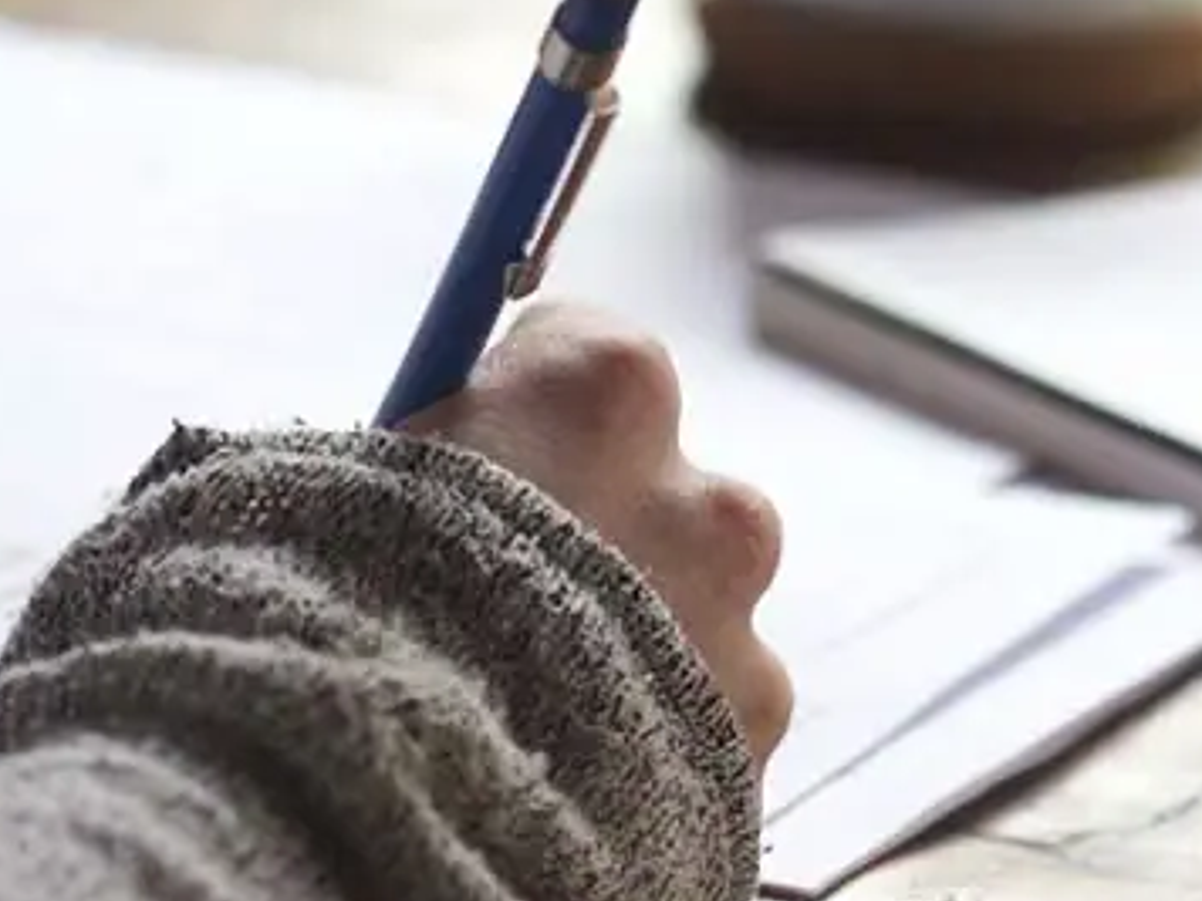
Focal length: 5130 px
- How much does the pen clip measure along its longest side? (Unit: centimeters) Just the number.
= 3.6
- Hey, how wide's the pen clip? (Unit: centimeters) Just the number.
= 0.4
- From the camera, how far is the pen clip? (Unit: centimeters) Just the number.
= 80.0
